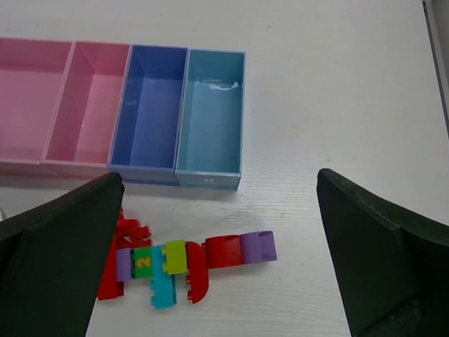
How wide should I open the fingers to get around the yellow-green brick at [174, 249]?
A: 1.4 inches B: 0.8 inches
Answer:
B
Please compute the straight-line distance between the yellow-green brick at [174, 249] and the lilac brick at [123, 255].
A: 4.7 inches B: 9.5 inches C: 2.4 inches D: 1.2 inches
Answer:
C
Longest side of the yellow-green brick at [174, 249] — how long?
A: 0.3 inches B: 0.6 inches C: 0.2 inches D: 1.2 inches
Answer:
D
